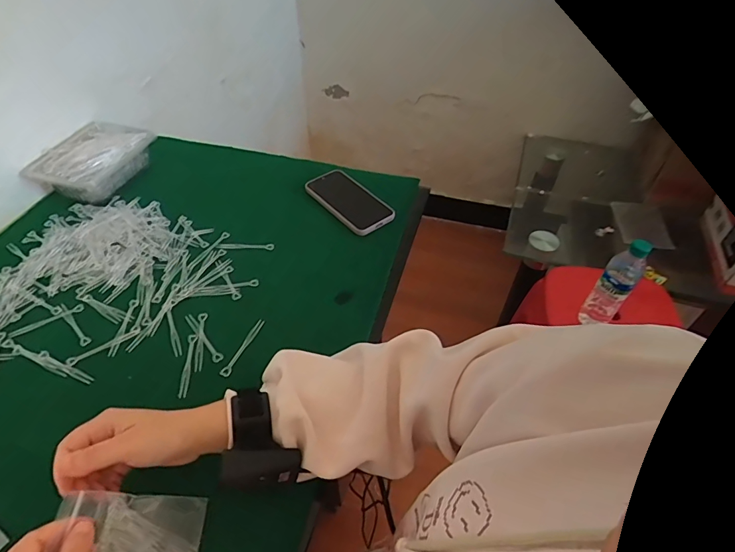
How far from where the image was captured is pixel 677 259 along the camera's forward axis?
104.3 centimetres

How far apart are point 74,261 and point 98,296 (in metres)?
0.081

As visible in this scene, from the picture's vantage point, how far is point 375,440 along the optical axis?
1.346 feet

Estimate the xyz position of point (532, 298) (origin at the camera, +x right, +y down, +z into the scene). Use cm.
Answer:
(40.6, 5.6, 108.4)

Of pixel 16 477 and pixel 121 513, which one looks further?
pixel 16 477

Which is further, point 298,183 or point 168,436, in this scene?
point 298,183

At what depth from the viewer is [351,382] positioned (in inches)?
17.56

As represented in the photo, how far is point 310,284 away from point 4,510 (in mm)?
386

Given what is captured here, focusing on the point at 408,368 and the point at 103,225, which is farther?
the point at 103,225

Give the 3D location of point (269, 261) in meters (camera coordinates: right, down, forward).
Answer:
(-0.140, -0.020, 0.629)

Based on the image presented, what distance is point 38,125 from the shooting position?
740 millimetres

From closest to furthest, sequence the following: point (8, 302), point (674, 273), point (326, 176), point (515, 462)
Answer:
point (515, 462) < point (8, 302) < point (326, 176) < point (674, 273)

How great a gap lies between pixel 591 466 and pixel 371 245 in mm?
448

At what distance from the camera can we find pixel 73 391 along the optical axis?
50.0 centimetres

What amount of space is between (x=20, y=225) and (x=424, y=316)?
3.675 ft

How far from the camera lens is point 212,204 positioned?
2.267 feet

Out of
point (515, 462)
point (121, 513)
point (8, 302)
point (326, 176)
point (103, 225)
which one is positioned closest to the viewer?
point (515, 462)

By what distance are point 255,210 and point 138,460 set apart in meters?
0.392

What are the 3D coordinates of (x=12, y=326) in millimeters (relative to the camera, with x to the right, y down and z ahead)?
(-447, 64, 554)

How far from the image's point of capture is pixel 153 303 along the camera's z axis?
58.4 cm

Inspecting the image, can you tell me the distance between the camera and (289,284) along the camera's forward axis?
602 millimetres

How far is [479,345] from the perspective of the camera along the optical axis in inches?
16.26

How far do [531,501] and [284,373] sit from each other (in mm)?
247
